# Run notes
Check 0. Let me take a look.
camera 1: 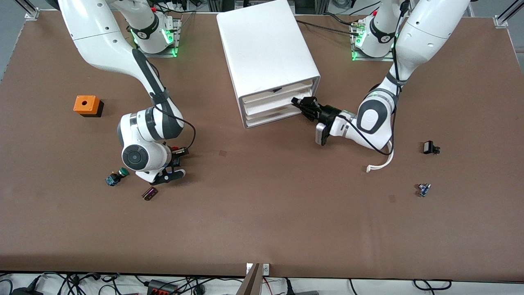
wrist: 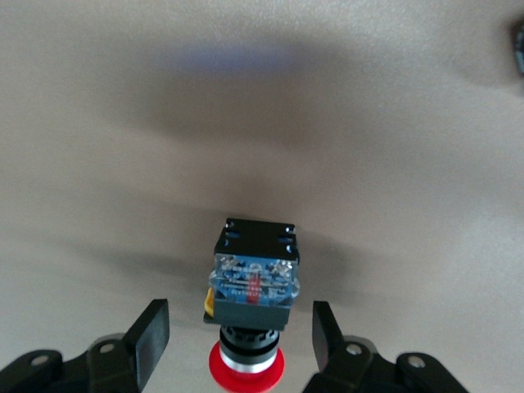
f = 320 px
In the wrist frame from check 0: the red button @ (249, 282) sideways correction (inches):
right by 0.2
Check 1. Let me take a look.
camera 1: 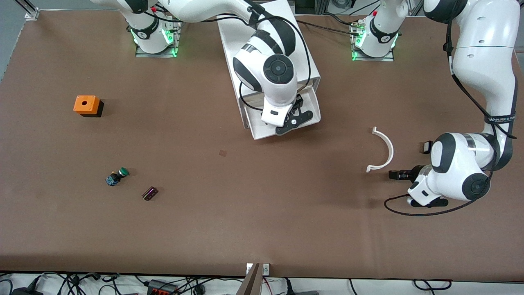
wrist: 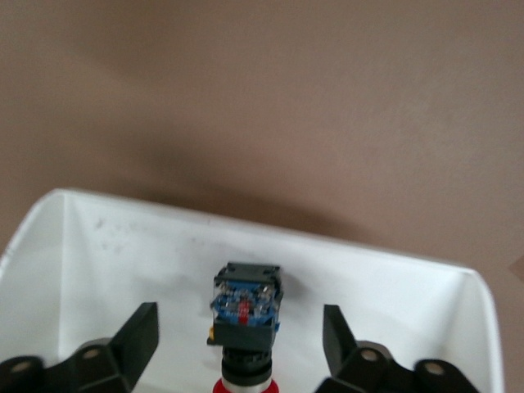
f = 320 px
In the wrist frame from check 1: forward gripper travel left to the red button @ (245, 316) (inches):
0.3
